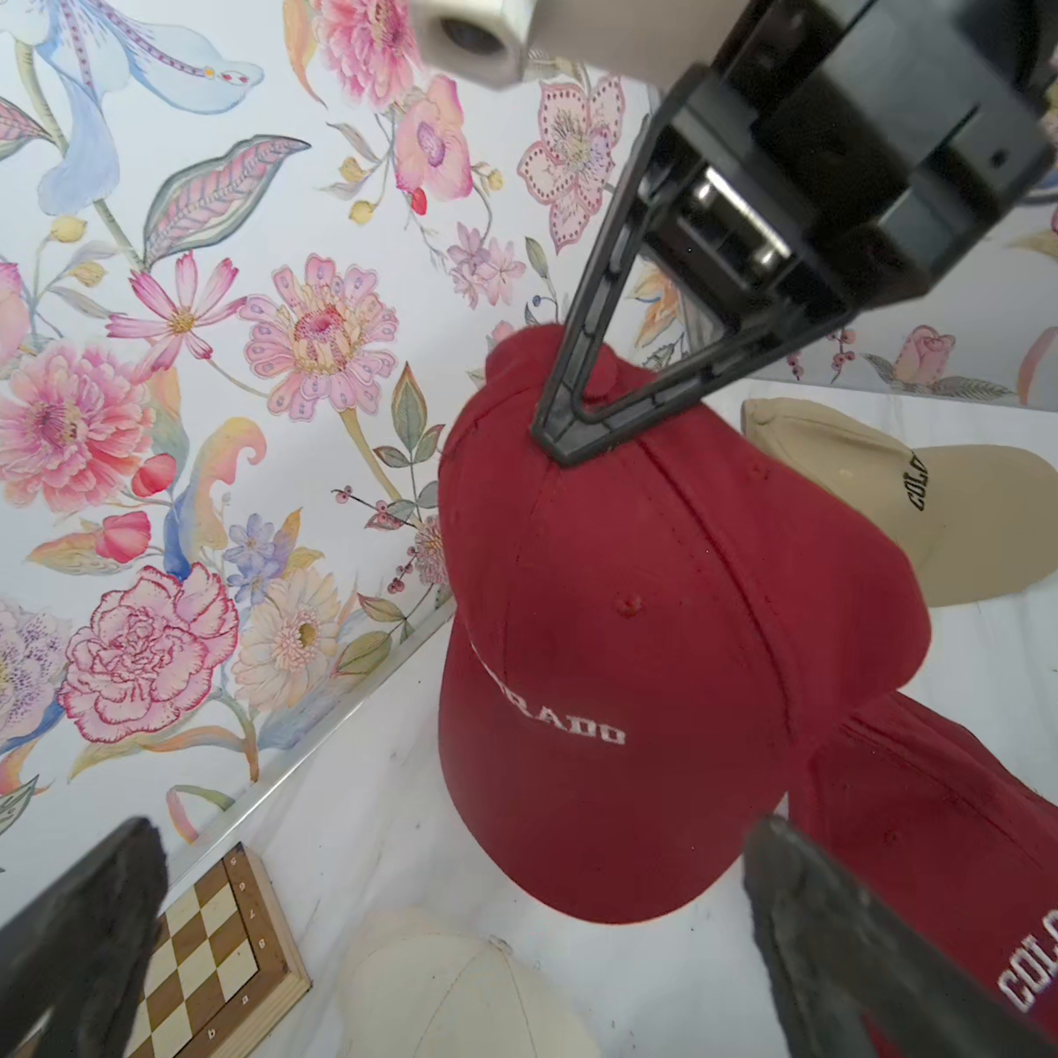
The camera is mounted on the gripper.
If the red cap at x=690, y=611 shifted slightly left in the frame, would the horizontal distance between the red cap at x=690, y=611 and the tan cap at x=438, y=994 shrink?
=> yes
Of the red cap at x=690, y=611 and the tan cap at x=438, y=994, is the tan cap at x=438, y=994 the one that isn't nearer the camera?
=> yes
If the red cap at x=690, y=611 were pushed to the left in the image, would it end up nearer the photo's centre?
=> yes
